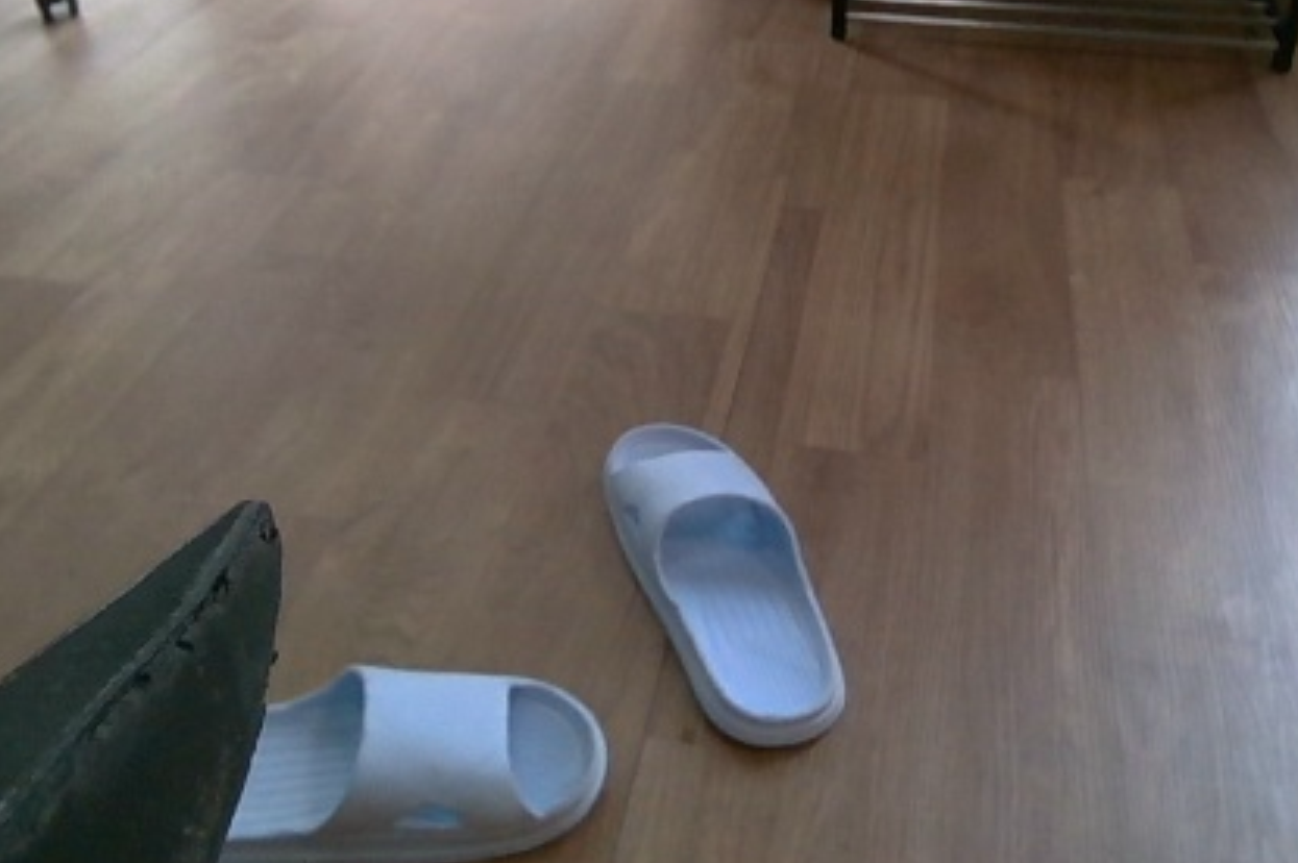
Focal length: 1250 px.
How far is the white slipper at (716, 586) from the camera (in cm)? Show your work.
Real size ≈ 9.1 cm
Edges: (659, 615), (799, 545)
Size in pixels = sqrt((799 - 659)^2 + (615 - 545)^2) = 157 px
Depth = focal length * real size / size in pixels = 1250 * 9.1 / 157 = 72.5 cm
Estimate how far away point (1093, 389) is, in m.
0.901
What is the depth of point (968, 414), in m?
0.878
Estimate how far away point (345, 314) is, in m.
0.983
